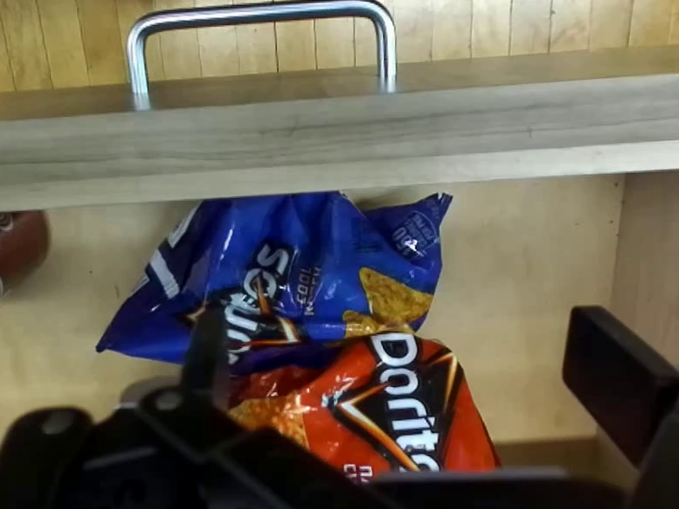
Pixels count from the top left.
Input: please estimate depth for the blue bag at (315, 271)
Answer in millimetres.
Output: 269 millimetres.
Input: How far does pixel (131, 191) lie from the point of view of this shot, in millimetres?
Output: 200 millimetres.
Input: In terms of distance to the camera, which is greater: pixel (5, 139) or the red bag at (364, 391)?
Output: The red bag at (364, 391).
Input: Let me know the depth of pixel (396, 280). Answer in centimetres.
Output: 28 centimetres.
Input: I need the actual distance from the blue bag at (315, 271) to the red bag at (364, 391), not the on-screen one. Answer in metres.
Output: 0.05 metres.
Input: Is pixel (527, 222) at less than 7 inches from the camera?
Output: No.
